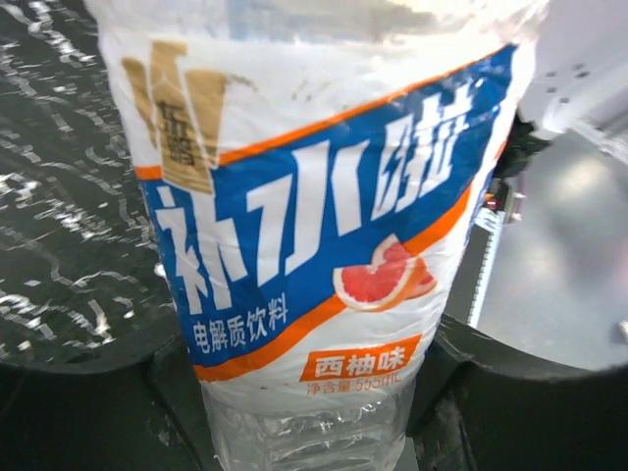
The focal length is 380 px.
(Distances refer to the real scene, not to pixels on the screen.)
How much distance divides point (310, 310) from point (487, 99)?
43mm

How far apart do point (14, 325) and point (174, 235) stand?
400 mm

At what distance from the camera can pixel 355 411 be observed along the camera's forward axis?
86 millimetres

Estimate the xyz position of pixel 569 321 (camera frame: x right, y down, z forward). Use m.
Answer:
(0.362, 0.117, 0.540)

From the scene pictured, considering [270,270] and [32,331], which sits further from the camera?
[32,331]

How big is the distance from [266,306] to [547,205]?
2.214 ft

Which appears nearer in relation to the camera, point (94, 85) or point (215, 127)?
point (215, 127)

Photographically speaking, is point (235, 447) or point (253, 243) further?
point (235, 447)

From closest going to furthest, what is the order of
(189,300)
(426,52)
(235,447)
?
(426,52), (189,300), (235,447)

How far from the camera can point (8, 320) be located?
35.5 cm

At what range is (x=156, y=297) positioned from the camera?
399 mm

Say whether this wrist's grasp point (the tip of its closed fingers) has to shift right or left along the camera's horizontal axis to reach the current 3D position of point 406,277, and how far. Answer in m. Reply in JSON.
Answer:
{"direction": "right", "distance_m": 0.018}

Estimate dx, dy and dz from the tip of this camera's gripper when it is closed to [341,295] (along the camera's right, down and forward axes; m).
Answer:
(0.006, -0.009, -0.083)

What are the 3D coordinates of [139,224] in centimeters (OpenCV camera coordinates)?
(-19.5, -1.6, 42.3)

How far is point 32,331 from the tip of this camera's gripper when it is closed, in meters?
0.34

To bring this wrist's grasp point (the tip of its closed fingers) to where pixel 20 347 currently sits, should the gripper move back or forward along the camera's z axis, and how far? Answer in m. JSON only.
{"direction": "forward", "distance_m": 0.200}

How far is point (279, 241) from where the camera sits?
2.37 inches

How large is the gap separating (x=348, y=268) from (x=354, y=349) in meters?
0.02

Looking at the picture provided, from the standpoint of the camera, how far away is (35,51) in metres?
0.46

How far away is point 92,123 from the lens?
1.472 ft

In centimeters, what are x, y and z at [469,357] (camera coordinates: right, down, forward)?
(3.1, 2.4, 7.7)

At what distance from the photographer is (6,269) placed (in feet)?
1.21

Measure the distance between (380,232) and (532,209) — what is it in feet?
2.10

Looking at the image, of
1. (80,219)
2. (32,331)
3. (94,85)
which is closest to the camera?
(32,331)

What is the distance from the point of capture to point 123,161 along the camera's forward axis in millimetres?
443

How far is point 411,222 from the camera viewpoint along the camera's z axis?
0.06m

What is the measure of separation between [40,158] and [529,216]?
2.186 ft
